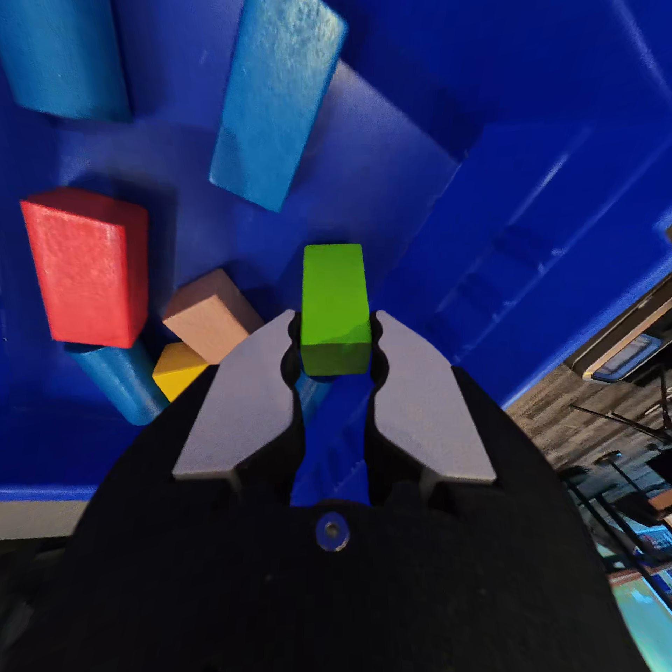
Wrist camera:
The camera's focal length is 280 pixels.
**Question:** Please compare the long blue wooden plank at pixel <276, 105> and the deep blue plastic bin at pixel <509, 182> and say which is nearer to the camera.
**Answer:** The long blue wooden plank is closer.

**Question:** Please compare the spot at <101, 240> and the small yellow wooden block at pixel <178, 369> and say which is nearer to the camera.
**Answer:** The spot at <101, 240> is closer.

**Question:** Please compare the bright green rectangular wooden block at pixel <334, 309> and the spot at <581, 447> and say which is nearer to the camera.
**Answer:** The bright green rectangular wooden block at pixel <334, 309> is closer.

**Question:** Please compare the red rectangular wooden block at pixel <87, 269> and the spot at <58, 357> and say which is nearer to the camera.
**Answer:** The red rectangular wooden block at pixel <87, 269> is closer.

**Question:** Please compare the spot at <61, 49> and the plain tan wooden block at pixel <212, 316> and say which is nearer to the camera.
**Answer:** The spot at <61, 49> is closer.

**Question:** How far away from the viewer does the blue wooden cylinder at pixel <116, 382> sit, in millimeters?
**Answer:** Around 149 millimeters.

